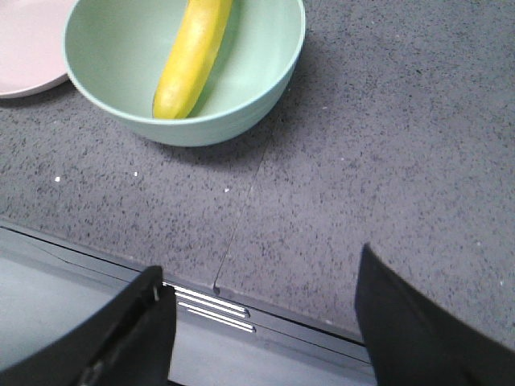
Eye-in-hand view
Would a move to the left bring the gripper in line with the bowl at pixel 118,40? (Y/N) Y
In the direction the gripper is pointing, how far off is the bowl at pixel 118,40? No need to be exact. 0.29 m
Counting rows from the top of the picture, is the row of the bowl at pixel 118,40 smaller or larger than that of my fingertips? smaller
